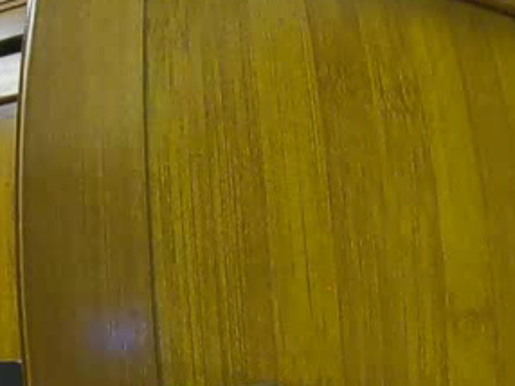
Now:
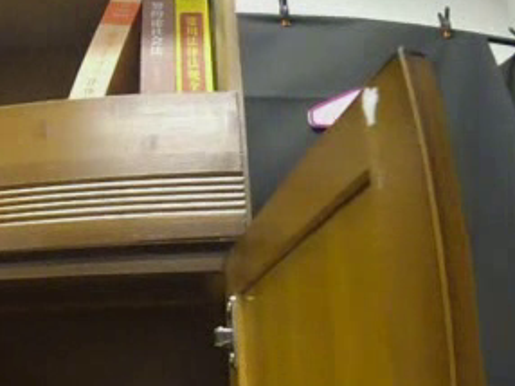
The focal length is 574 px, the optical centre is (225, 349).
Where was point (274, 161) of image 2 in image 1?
hidden
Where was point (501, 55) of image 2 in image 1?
out of view
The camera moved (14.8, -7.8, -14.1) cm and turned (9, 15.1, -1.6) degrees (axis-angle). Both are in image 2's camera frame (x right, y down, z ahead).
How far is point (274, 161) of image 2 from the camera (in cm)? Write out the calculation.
Same point in image 1: hidden, so can't triangulate
Depth ≈ 105.8 cm
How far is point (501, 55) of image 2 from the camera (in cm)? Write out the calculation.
Same point in image 1: out of view, so can't triangulate
Depth ≈ 119.6 cm
